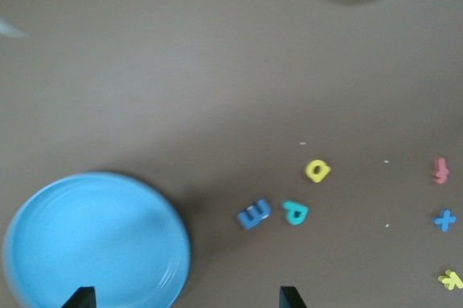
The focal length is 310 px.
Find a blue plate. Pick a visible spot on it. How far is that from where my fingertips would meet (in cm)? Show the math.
Where the fingertips would meet: at (188, 293), depth ≈ 16.4 cm
Blue plate: at (101, 230), depth ≈ 35.9 cm
Forward = object depth - fingertip depth = 35.9 - 16.4 = 19.5 cm
Right of the fingertips ≈ -11.3 cm
Down from the fingertips ≈ 0.1 cm
Total distance = √(forward² + right² + down²) = √(19.5² + (-11.3)² + 0.1²) = 22.5 cm
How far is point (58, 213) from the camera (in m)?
0.35
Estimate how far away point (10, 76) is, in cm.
32.3
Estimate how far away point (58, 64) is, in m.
0.33
